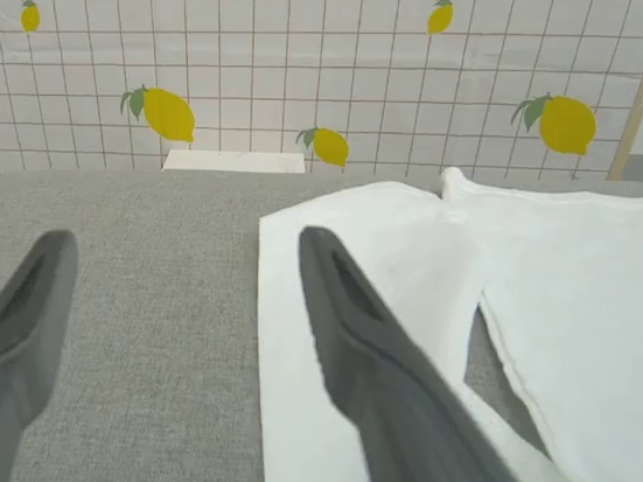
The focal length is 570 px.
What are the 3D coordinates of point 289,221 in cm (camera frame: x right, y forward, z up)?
(-1.8, 32.6, 1.1)

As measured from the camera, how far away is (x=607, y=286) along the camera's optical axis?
306 mm

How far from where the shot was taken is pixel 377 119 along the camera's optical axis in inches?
35.47

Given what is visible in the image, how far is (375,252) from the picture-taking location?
31.5cm

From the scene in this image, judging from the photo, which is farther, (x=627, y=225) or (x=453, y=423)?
(x=627, y=225)

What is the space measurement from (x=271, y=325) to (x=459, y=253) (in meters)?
0.100

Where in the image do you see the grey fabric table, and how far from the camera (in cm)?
(127, 462), 20.6 cm

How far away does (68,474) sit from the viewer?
0.199 meters

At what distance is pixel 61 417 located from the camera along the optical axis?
8.53 inches

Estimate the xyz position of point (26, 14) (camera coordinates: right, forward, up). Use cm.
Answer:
(-42.8, 75.9, 33.8)

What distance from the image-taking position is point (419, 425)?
0.087 meters

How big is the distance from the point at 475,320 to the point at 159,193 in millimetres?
206

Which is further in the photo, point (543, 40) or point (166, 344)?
point (543, 40)

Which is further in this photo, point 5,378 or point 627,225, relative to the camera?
point 627,225

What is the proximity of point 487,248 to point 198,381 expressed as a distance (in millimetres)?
166

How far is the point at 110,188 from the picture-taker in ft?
1.232

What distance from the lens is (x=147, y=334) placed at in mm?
259

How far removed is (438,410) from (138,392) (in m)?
0.174
